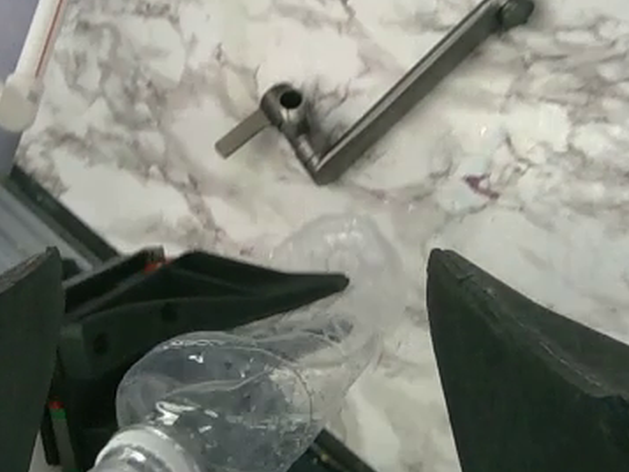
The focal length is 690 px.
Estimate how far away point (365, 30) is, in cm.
52.4
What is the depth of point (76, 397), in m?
0.247
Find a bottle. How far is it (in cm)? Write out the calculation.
Position in the image: (219, 409)
Edges: (189, 335), (293, 462)
Size in the image = sqrt((293 - 189)^2 + (462 - 335)^2) = 164 px
True size ≈ 5.2 cm
Depth = focal length * true size / size in the image = 690 * 5.2 / 164 = 21.9 cm
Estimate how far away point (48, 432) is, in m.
0.252
